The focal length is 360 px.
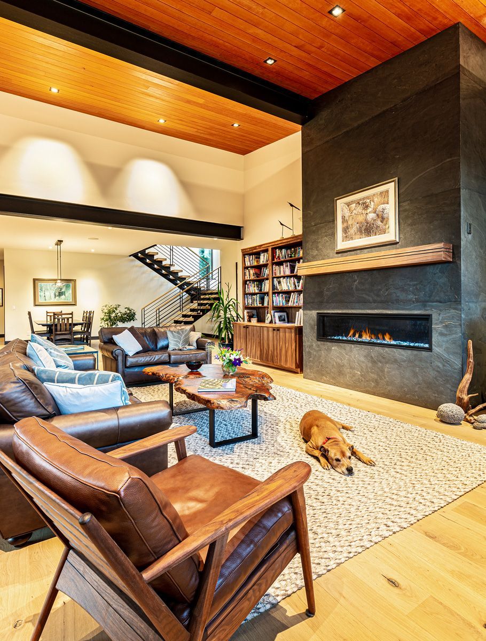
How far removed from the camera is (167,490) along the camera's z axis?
4.68 feet

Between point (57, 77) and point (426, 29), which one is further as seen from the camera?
point (57, 77)

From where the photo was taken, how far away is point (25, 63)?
4355mm

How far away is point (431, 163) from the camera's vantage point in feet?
12.3

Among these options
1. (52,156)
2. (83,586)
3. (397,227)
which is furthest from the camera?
(52,156)

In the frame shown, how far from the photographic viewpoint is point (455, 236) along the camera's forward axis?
3549 millimetres

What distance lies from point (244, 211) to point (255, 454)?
242 inches

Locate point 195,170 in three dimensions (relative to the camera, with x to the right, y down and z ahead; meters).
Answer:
(-0.93, -2.96, 7.13)

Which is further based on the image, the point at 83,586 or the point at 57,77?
the point at 57,77

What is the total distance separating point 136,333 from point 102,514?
4915mm

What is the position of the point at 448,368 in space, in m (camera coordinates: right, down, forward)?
(2.07, 0.48, 3.63)

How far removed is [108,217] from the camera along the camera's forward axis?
20.4 ft

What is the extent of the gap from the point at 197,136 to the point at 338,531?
6.61 m

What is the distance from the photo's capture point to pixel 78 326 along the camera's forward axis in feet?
31.6

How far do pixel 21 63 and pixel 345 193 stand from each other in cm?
428

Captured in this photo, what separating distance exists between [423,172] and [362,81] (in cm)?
153

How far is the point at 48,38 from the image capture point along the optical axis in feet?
12.8

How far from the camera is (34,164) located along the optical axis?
5477 millimetres

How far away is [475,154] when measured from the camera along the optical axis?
368cm

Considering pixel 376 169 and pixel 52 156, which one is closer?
pixel 376 169

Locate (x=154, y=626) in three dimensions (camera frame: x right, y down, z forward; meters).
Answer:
(-0.21, 0.71, 0.84)

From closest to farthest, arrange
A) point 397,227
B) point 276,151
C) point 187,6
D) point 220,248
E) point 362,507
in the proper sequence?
1. point 362,507
2. point 187,6
3. point 397,227
4. point 276,151
5. point 220,248

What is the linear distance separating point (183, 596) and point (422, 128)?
14.7ft
